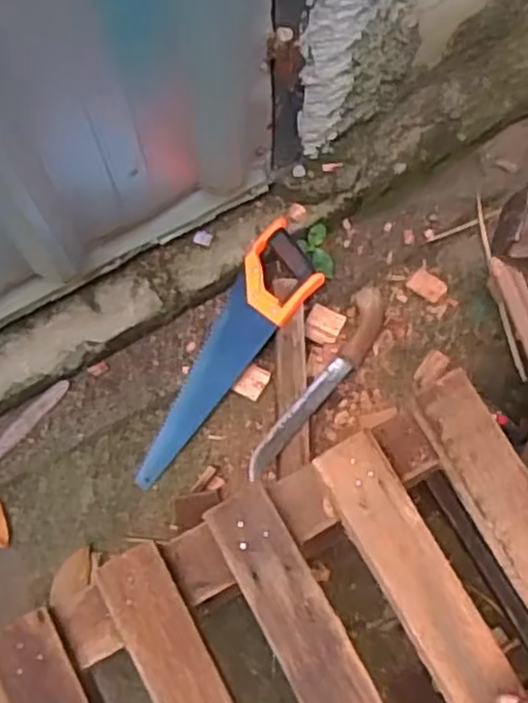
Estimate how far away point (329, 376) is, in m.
1.064
